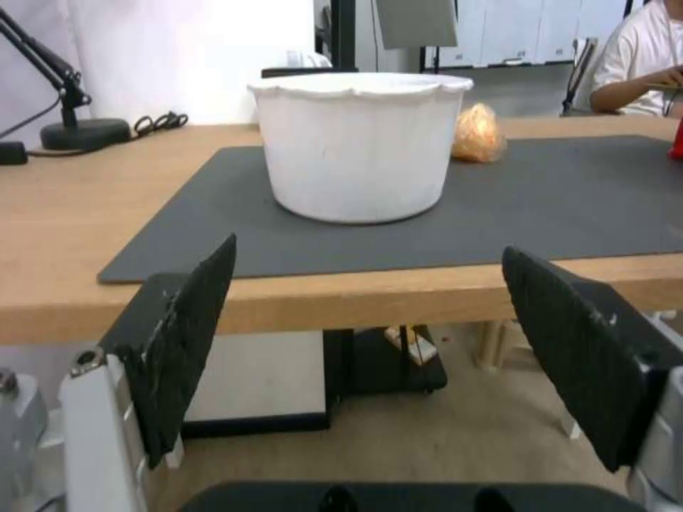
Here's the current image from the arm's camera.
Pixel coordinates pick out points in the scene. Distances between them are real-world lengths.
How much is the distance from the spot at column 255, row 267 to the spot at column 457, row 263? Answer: 17.1 cm
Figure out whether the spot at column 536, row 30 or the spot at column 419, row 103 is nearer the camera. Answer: the spot at column 419, row 103
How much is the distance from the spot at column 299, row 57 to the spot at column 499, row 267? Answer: 62.3 cm
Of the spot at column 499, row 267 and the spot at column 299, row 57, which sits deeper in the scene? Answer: the spot at column 299, row 57
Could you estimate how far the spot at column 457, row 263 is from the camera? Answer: 29.3 cm
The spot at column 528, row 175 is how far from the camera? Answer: 47.7 cm
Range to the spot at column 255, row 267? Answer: 29.1 cm
